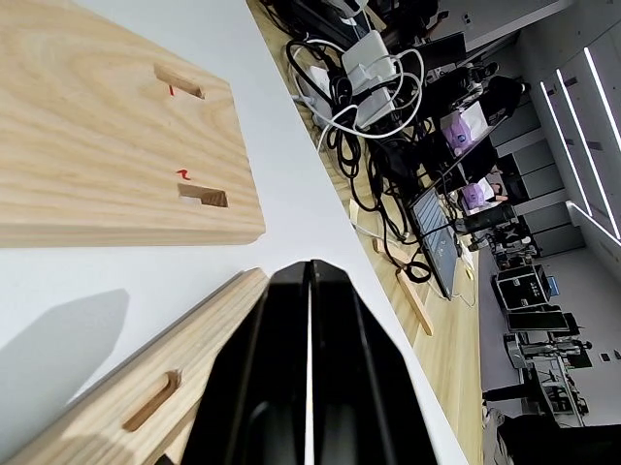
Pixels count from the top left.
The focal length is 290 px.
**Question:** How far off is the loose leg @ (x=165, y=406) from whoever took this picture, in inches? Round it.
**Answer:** About 6 in.

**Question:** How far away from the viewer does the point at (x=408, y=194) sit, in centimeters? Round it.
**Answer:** That's 69 cm.

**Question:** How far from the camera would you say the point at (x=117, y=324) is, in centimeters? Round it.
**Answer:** 16 cm.

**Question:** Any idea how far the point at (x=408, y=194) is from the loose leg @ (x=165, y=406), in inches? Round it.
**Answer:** The distance is about 26 in.

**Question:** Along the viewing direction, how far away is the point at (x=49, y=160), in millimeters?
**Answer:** Looks like 134 mm.

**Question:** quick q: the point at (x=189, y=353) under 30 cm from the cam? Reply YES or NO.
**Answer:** YES

